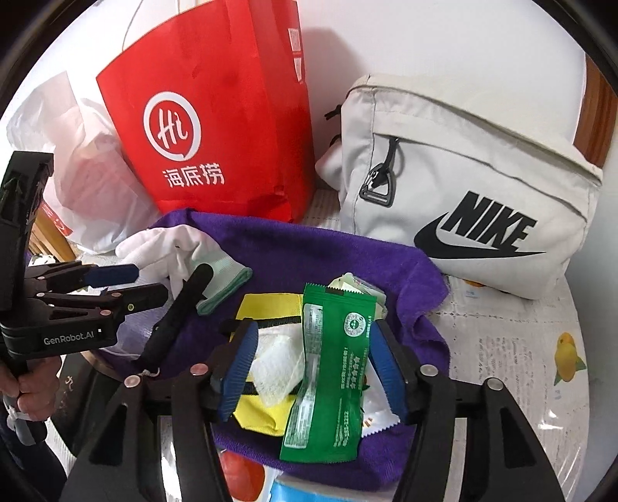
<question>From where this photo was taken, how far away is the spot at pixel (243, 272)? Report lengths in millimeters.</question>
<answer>238 millimeters.</answer>
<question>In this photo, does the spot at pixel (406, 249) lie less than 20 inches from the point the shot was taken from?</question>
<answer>Yes.</answer>
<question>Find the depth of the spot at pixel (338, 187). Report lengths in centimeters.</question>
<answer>26.4 centimeters.</answer>
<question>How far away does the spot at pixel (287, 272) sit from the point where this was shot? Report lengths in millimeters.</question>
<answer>246 millimeters.</answer>
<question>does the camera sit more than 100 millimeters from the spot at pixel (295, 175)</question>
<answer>Yes.</answer>
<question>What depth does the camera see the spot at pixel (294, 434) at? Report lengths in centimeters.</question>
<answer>12.1 centimeters.</answer>
